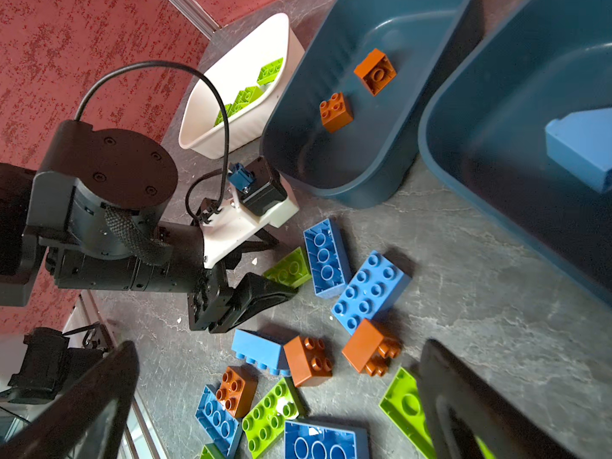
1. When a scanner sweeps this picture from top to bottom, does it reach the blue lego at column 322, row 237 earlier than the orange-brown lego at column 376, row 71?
no
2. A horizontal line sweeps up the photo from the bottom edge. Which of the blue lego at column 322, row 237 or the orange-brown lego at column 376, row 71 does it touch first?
the blue lego
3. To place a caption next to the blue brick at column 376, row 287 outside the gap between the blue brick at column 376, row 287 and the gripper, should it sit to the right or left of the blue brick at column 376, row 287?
right
